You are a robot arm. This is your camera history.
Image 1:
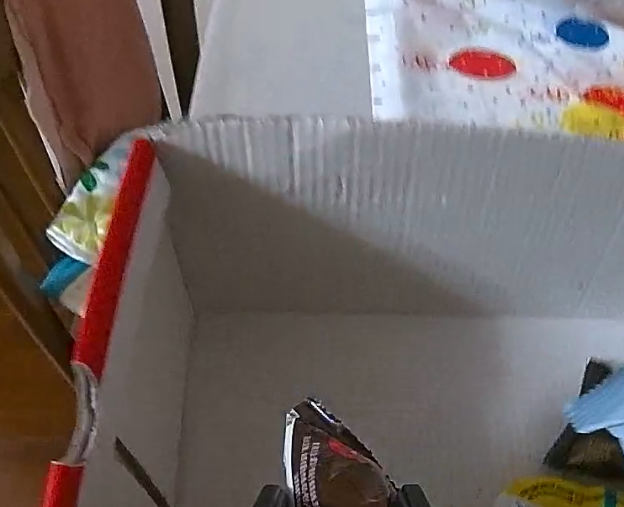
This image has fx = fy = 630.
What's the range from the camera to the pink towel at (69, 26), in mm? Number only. 546
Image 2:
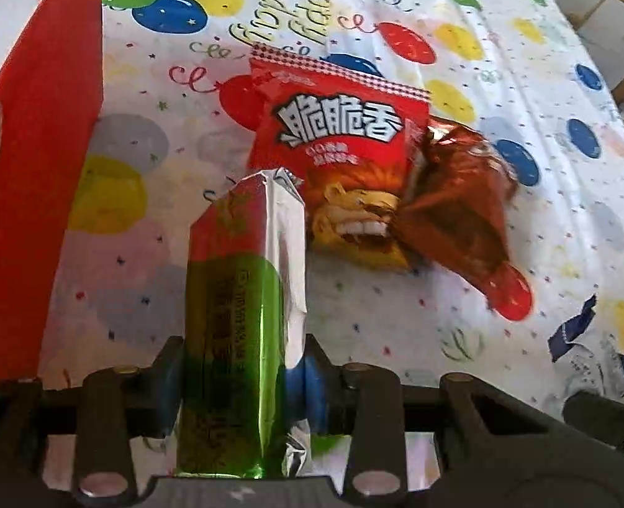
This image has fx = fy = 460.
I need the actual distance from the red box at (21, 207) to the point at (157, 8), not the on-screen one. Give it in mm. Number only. 192
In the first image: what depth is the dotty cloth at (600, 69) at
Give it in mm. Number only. 410
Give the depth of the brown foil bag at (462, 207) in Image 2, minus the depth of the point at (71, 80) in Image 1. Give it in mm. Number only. -360
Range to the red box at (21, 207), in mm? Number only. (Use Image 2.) 120
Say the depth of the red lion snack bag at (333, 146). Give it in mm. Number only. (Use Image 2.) 209
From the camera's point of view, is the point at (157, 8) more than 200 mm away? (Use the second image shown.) yes
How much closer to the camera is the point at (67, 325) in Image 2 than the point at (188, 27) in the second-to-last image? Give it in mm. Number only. 545
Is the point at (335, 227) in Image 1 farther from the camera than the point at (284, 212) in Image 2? yes
